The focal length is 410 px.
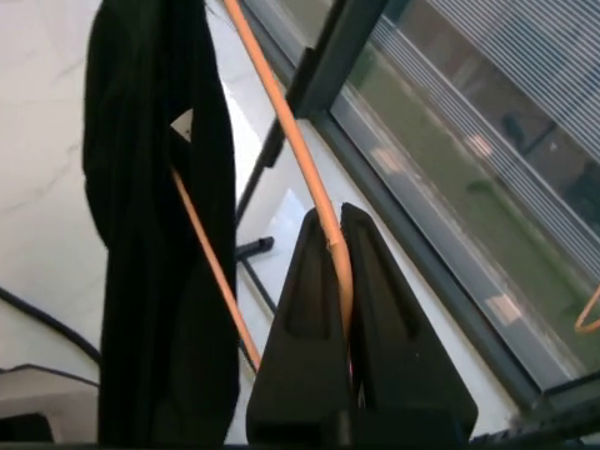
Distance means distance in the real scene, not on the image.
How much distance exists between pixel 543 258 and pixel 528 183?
24.2 cm

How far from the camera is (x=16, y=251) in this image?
1064 mm

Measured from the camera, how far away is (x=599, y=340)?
118.0 centimetres

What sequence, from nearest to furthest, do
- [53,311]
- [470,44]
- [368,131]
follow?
[53,311] → [470,44] → [368,131]

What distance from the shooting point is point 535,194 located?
48.74 inches

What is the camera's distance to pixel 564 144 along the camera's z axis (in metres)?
1.145

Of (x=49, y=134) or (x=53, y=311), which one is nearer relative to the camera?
(x=53, y=311)

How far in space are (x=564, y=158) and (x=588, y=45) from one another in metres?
0.300

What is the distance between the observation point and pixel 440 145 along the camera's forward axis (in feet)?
4.790

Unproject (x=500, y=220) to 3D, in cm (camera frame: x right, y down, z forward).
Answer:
(67.2, -1.5, 134.4)

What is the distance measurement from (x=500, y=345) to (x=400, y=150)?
2.645 ft

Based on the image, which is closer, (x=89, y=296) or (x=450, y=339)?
(x=89, y=296)

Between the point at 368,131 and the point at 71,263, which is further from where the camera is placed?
the point at 368,131

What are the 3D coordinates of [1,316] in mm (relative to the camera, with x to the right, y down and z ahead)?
(-725, 224, 970)

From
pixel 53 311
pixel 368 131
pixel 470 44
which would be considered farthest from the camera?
pixel 368 131

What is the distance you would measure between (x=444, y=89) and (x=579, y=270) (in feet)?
2.385

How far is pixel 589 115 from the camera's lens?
1.083m

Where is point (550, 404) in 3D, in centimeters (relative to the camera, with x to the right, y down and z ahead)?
(81.8, 58.6, 129.5)

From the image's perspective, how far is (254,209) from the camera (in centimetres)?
144.7

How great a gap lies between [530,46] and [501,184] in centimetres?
41.6

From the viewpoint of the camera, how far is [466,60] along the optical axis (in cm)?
132.0

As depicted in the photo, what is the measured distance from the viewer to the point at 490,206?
4.467 feet

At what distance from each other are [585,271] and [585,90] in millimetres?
516
